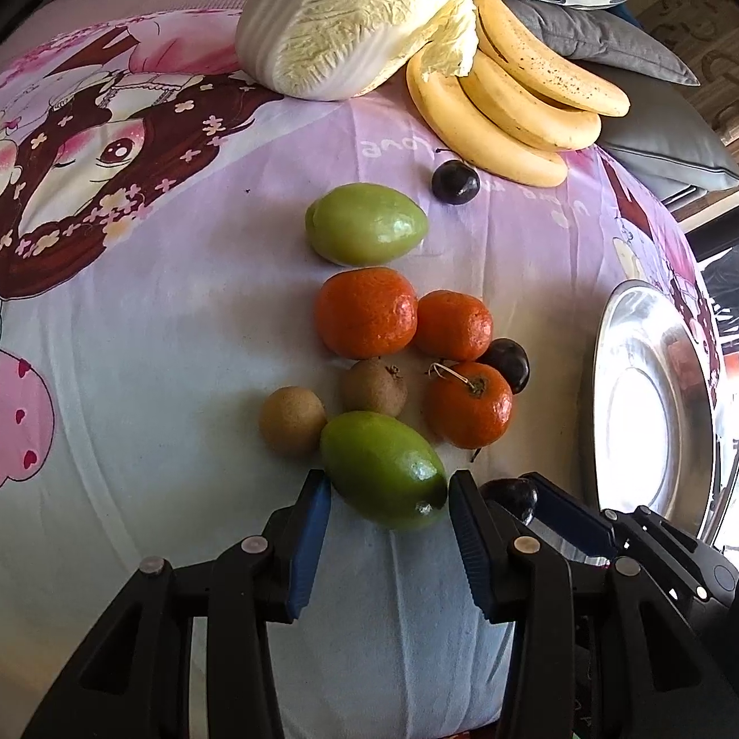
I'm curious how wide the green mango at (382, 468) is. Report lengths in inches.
1.3 in
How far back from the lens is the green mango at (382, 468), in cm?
10.6 cm
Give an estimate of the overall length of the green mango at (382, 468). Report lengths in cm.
4.9 cm
